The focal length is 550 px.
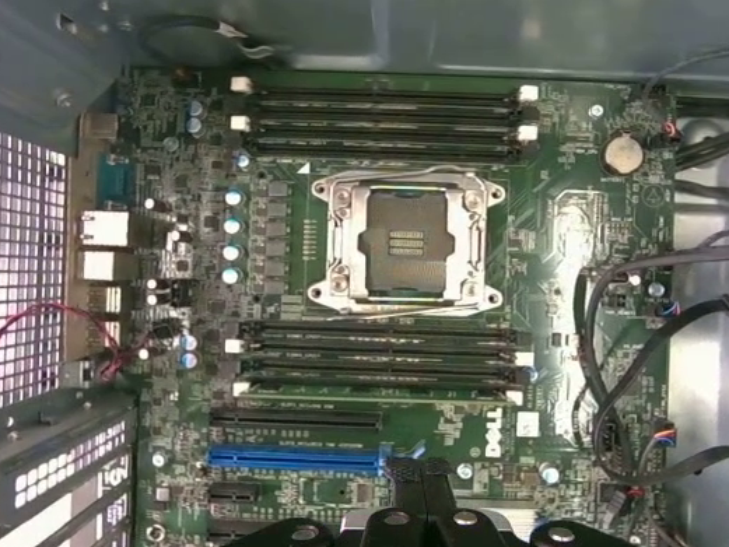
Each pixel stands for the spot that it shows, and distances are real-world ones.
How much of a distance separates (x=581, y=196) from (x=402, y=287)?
4.26 inches

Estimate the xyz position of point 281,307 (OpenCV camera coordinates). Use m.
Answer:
(-0.044, 0.018, 0.301)

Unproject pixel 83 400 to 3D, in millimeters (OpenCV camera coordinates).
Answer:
(-142, 64, 283)

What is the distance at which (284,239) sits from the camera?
0.980 ft

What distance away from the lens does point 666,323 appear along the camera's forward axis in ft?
0.916

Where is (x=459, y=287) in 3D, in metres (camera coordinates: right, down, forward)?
(0.051, 0.007, 0.291)

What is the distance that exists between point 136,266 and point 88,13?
12.6cm

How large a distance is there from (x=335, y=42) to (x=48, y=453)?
0.224 m

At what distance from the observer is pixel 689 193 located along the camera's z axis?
0.301 m

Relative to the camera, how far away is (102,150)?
29.5 centimetres

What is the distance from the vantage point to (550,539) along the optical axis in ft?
0.323

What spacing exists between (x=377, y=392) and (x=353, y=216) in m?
0.095

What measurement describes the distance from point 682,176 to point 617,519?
7.59 inches

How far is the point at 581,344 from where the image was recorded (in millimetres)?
288

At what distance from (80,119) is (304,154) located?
0.111 m

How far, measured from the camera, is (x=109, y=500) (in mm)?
282

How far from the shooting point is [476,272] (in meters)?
0.290

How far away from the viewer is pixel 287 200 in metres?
0.299
